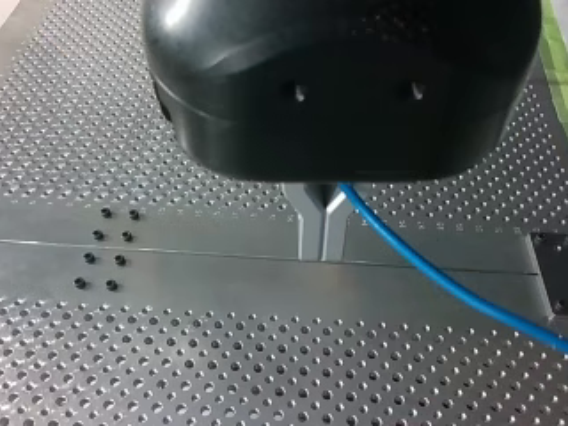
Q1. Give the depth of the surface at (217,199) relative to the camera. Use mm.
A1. 595 millimeters

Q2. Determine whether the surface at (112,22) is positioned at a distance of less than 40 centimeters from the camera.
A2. Nope

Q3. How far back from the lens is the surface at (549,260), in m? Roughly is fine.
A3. 0.54 meters

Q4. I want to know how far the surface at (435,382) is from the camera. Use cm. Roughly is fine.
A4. 46 centimeters

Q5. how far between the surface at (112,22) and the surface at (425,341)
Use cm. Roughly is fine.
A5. 66 centimeters

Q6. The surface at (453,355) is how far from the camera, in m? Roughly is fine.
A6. 0.47 meters

